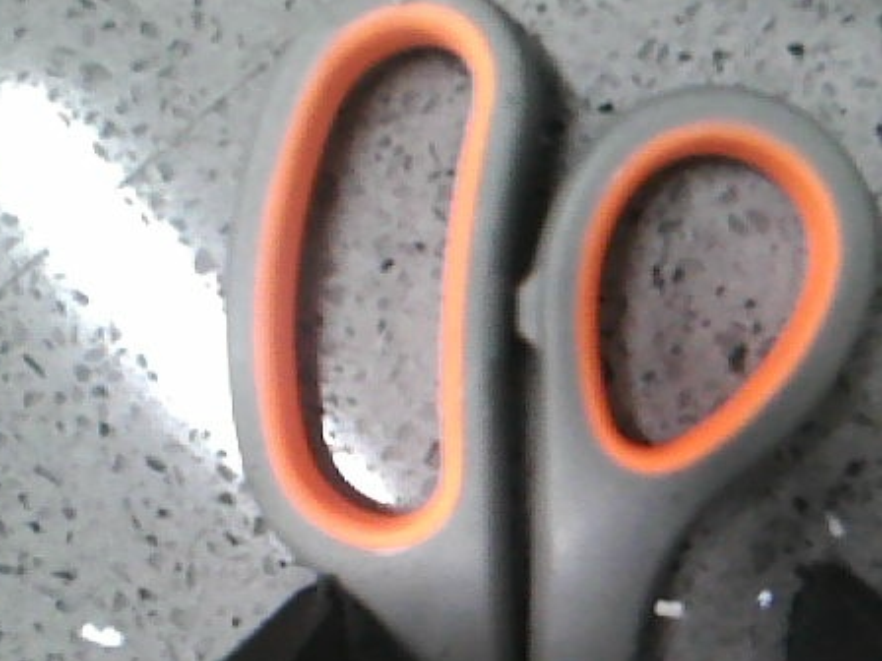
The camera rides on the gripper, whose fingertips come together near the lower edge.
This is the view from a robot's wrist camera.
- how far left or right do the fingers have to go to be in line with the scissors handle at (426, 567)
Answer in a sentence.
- The lateral move that lines the hand up with the scissors handle at (426, 567) is 1.9 cm left.
